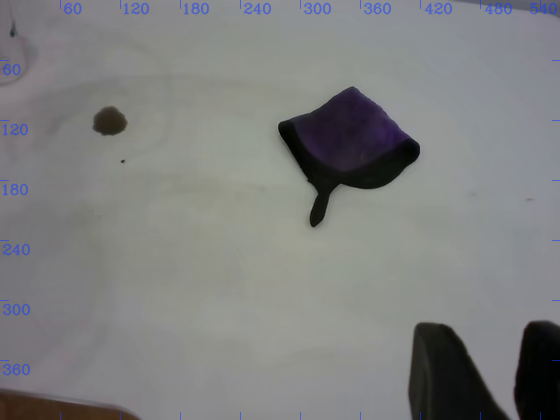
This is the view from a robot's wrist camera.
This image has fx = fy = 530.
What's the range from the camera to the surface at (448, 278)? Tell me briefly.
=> Somewhere near 512 mm.
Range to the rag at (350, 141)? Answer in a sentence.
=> Its depth is about 576 mm.
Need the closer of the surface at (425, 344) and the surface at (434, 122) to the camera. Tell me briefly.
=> Should be the surface at (425, 344).
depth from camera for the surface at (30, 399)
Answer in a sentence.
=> Its depth is about 442 mm.
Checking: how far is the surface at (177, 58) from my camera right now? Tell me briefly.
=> Maybe 648 mm.
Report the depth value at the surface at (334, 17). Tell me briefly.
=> Looks like 696 mm.
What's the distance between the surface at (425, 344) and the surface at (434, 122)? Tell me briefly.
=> About 541 mm.
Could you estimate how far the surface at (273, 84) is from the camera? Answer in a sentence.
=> I'd say 632 mm.
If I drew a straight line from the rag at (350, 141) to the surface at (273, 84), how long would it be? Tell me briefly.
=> Around 126 mm, point to point.
